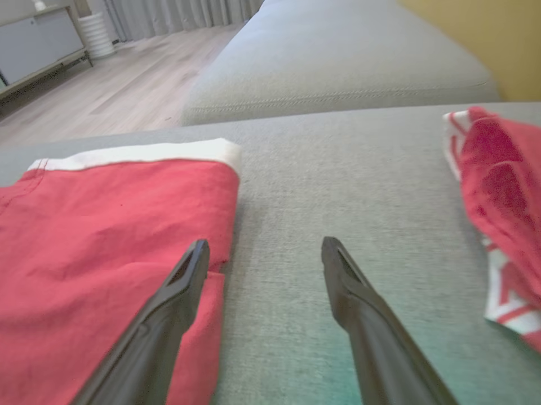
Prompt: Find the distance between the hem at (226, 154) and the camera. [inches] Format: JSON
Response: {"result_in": 6.8}

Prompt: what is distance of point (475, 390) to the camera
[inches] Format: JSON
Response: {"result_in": 4.0}

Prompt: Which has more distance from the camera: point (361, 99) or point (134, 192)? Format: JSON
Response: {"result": "point (361, 99)"}

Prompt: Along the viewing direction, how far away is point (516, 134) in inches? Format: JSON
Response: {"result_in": 5.5}

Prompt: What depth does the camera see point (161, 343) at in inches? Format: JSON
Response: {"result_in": 2.6}

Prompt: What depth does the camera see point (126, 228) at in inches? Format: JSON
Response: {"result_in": 5.6}

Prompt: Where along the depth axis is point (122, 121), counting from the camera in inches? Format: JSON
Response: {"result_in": 56.0}

